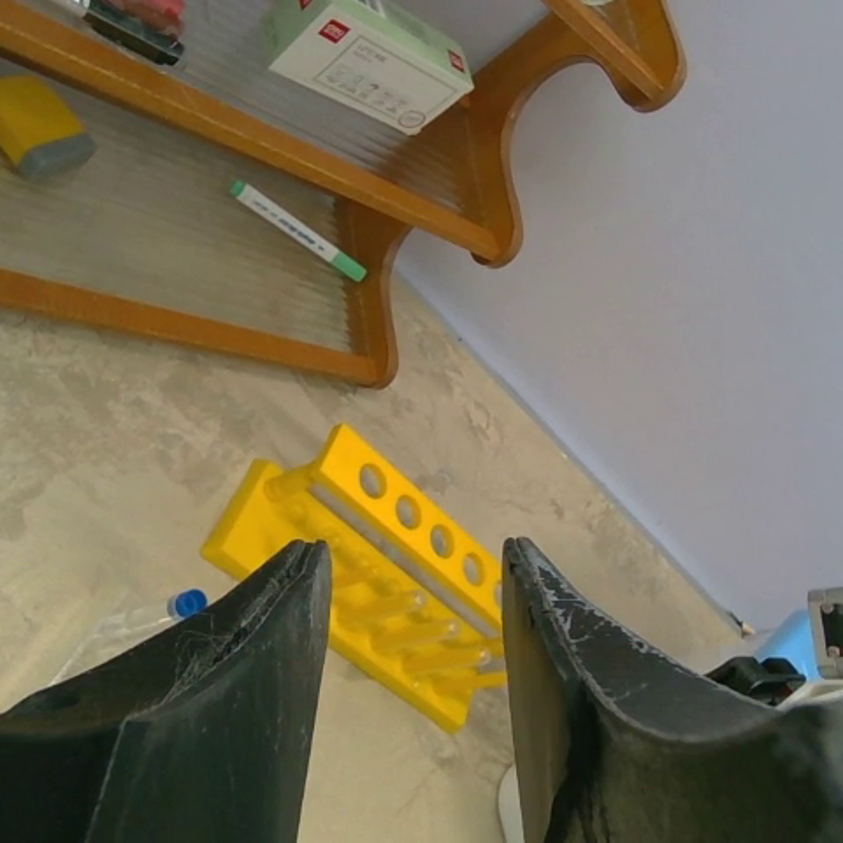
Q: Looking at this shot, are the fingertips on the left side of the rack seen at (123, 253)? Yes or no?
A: no
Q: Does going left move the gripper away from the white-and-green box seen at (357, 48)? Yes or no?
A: no
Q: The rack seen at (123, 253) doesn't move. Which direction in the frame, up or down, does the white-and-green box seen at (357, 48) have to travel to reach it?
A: down
